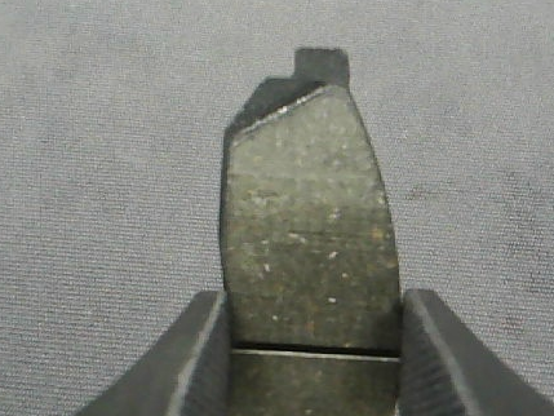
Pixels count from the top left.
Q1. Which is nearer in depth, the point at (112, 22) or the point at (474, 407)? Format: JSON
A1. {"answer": "point at (474, 407)"}

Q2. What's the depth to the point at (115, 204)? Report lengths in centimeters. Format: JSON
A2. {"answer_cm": 34.9}

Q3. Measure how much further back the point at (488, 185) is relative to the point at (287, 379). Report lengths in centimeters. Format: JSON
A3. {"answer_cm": 21.7}

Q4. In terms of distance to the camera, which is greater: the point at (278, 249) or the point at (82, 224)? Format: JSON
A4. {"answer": "point at (82, 224)"}

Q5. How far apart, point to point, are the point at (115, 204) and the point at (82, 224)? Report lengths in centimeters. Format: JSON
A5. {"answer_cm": 1.9}

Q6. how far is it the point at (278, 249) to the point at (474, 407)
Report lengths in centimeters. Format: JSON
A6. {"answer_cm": 5.2}

